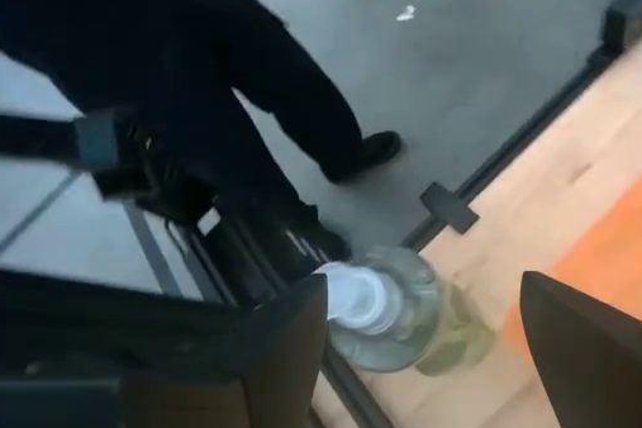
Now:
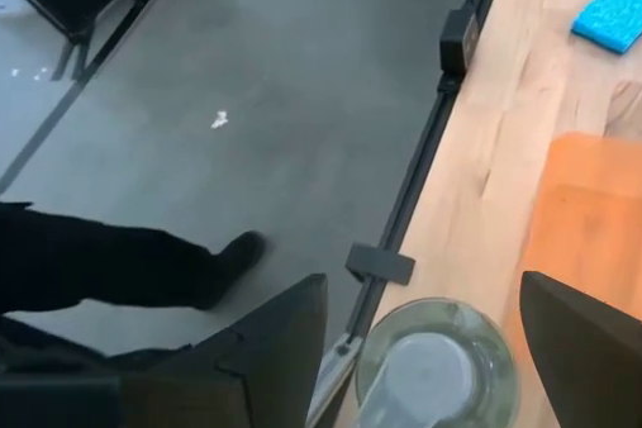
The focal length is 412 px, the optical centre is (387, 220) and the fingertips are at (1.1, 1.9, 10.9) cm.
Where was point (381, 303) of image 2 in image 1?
[436, 238]
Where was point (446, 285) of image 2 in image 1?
[494, 250]
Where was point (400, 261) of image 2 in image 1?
[466, 213]
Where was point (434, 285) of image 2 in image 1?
[484, 245]
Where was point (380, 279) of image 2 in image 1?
[442, 219]
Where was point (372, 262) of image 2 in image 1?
[442, 203]
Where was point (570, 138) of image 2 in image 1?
out of view
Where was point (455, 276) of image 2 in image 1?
[504, 246]
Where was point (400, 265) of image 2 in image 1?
[464, 216]
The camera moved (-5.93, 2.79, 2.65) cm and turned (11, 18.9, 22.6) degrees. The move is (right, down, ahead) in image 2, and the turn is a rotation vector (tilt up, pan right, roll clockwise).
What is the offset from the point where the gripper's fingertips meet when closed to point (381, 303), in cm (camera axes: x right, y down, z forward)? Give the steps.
In image 1: (436, 238)
Lens distortion: small
Without the rotation = (436, 238) rotated by (-11, -18.9, -22.6) degrees = (321, 324)
Disparity in x = 321 - 381 = -60 px
Pixels from centre = 321 - 387 = -66 px
Depth = (focal length * move right - pixels from centre * move ahead) / disparity = (412 * (-5.93) - (-66) * 2.65) / (-60) = (-2443.16 - (-174.9)) / (-60) = -2268.26 / (-60) = 37.8 cm
Right of the camera = (x - centre x) * depth / focal length = (381 - 387) * 37.8 / 412 = -0.6 cm
Down from the camera = (y - centre y) * depth / focal length = (303 - 220) * 37.8 / 412 = 7.6 cm
From the fingertips = (right, down, depth) - fingertips = (-0.6, 7.6, 37.8) - (1.1, 1.9, 10.9) = (-1.7, 5.7, 26.9) cm
Between the fingers? no
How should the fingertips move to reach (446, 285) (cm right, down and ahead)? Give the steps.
In image 1: (494, 250)
Lens distortion: small
Without the rotation = (494, 250) rotated by (-11, -18.9, -22.6) degrees = (379, 311)
Disparity in x = 379 - 446 = -67 px
Pixels from centre = 379 - 387 = -8 px
Depth = (focal length * move right - pixels from centre * move ahead) / disparity = (412 * (-5.93) - (-8) * 2.65) / (-67) = (-2443.16 - (-21.2)) / (-67) = -2421.96 / (-67) = 36.1 cm
Right of the camera = (x - centre x) * depth / focal length = (446 - 387) * 36.1 / 412 = 5.2 cm
Down from the camera = (y - centre y) * depth / focal length = (285 - 220) * 36.1 / 412 = 5.7 cm
From the fingertips = (right, down, depth) - fingertips = (5.2, 5.7, 36.1) - (1.1, 1.9, 10.9) = (4.1, 3.8, 25.2) cm
Between the fingers? no
